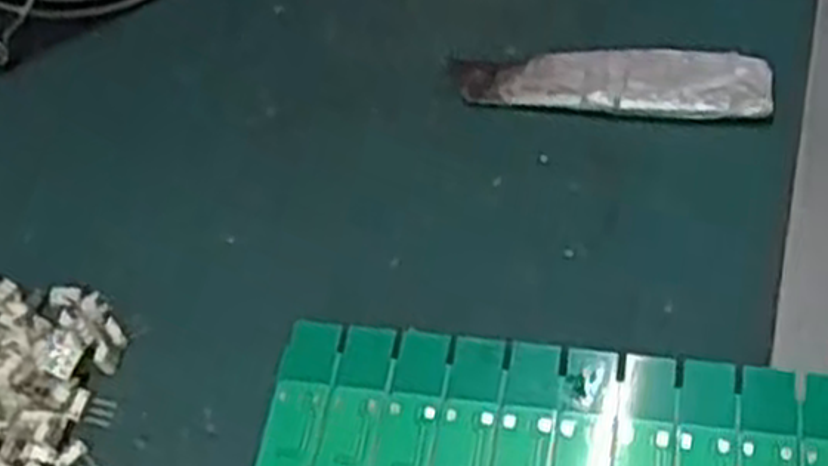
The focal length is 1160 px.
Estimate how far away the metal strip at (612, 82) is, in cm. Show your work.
Edges: (451, 70), (772, 89)
Real span ~ 9.9 cm
Span in the image = sqrt((772 - 451)**2 + (89 - 70)**2) = 322 px
Depth = focal length * real span / span in the image = 1160 * 9.9 / 322 = 35.7 cm
